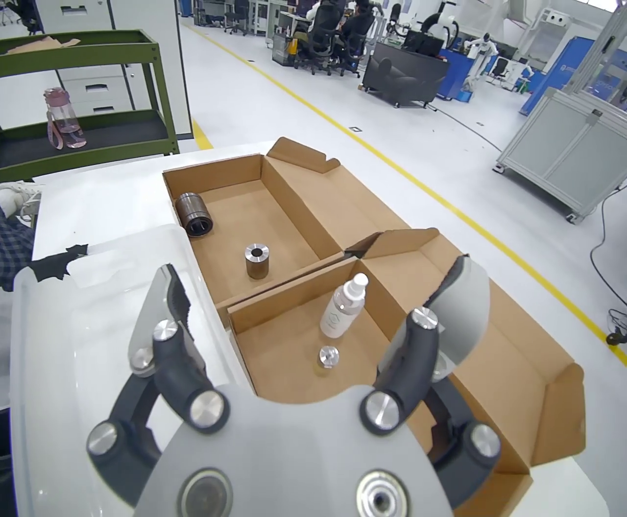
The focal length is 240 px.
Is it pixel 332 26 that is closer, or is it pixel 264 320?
pixel 264 320

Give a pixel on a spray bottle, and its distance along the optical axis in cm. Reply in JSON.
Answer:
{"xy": [339, 308], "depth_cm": 29.0}

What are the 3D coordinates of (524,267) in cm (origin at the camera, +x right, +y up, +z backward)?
(147.8, -11.9, -146.9)

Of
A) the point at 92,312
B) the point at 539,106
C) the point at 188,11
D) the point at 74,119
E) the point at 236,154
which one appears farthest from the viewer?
the point at 188,11

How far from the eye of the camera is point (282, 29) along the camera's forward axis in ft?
12.743

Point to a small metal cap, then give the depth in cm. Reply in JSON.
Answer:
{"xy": [327, 356], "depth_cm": 29.8}

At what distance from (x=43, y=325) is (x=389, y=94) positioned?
4.157 meters

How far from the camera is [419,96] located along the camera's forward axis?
11.087 feet

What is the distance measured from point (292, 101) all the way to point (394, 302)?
3.046 m

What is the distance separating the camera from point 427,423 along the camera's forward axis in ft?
0.972

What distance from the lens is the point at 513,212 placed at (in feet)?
6.279

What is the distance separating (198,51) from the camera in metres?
3.683

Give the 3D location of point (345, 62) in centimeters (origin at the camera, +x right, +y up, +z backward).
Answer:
(76.5, 337.7, -409.1)

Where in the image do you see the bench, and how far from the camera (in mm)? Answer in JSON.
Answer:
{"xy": [97, 195], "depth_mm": 485}

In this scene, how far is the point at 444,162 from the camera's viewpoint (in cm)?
232.7

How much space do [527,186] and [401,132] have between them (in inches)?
58.18

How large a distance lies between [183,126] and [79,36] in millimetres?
1061

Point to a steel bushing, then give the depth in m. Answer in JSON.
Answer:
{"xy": [256, 259], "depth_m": 0.370}

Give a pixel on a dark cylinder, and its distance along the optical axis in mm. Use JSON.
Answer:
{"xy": [194, 213], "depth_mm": 412}

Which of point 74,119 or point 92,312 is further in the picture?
point 74,119

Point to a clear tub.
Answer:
[97,284]

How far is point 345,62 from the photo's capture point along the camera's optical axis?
4091 mm

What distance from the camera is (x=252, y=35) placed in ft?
16.618
